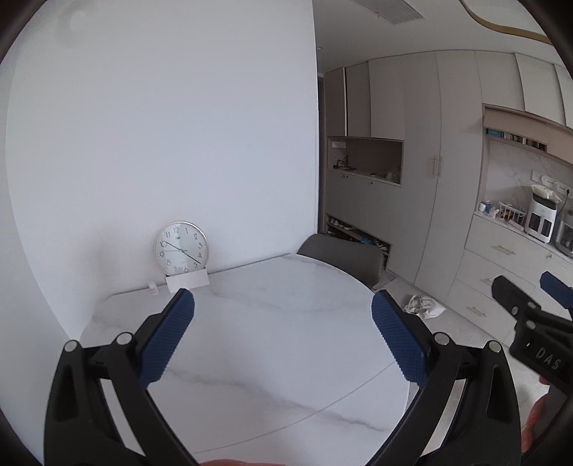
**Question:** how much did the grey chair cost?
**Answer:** can't tell from the photo

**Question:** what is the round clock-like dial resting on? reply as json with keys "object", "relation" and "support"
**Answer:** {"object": "round dial", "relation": "on", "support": "white table"}

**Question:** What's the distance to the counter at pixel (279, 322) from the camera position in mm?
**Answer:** The depth is 741 mm.

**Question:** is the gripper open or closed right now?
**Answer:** the gripper is open, with a wide gap between its fingers.

